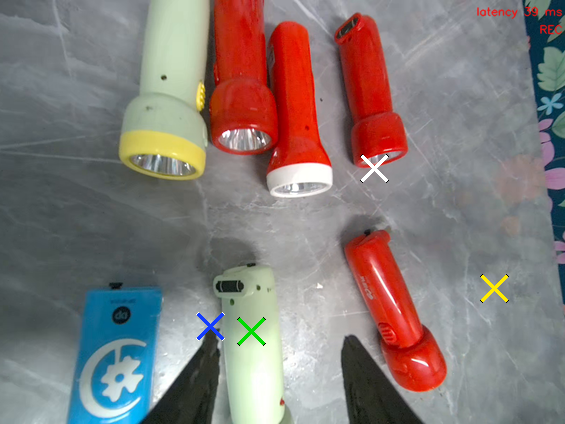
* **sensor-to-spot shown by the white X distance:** 0.238 meters
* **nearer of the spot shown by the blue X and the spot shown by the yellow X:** The spot shown by the blue X
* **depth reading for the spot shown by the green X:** 0.141 meters
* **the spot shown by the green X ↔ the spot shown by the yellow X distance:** 0.336 meters
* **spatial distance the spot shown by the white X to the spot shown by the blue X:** 0.197 meters
